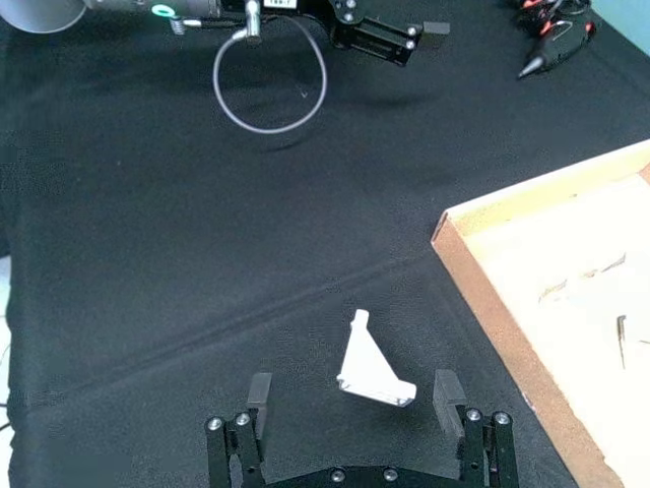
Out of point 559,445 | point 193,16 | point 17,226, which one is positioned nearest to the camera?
point 559,445

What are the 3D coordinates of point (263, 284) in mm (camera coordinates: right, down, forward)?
(-40, 26, 267)

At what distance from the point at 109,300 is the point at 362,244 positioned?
0.172 metres

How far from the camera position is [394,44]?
0.255m

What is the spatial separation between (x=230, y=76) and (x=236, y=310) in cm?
22.5

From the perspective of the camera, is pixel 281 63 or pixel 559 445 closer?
pixel 559 445

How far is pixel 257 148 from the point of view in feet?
1.067

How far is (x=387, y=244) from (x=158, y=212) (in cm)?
16.8

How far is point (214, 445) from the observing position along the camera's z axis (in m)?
0.125

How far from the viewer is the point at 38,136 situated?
0.322 metres

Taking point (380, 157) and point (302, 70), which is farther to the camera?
point (302, 70)

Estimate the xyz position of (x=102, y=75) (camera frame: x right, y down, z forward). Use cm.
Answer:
(-20.1, -15.3, 35.9)

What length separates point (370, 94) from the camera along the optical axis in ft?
1.191

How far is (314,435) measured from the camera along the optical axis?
22.3 cm

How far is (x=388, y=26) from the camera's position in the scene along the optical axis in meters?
0.254

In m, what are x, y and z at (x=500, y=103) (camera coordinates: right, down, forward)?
(0.162, -0.130, 0.366)

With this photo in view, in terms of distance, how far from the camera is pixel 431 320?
0.850 feet

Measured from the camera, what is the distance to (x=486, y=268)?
0.913 ft

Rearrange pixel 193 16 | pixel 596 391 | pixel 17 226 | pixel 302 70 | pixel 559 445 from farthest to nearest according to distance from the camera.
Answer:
pixel 302 70
pixel 17 226
pixel 193 16
pixel 596 391
pixel 559 445

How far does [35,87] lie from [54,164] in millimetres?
94

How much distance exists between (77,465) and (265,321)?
124 millimetres

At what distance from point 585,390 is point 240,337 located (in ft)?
0.698

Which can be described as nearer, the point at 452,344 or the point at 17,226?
the point at 452,344
